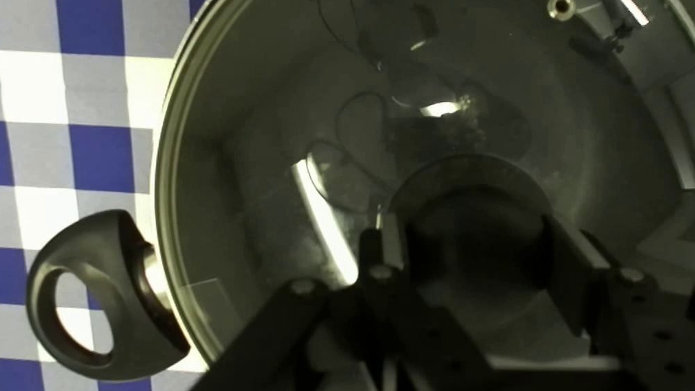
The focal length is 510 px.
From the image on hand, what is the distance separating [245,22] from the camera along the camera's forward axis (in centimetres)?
19.6

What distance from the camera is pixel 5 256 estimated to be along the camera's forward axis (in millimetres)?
360

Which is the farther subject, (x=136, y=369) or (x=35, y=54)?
(x=35, y=54)

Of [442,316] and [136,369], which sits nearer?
[442,316]

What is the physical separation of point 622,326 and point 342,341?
0.059 metres

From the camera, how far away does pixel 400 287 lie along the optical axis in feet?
0.391

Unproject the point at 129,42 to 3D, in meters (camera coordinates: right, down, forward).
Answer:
(-0.130, -0.092, 0.311)

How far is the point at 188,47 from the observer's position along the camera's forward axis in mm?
197

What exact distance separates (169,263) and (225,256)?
0.074ft

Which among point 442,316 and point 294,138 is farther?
point 294,138

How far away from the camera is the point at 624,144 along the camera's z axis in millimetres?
194

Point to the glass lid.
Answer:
[487,128]

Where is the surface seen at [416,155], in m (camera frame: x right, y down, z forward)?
(0.028, -0.016, 0.206)

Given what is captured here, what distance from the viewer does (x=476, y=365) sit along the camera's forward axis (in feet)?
0.290

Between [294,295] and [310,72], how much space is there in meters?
0.114

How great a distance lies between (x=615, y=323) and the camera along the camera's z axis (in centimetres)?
10.5

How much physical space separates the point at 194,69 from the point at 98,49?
151 mm

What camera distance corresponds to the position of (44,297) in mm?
237
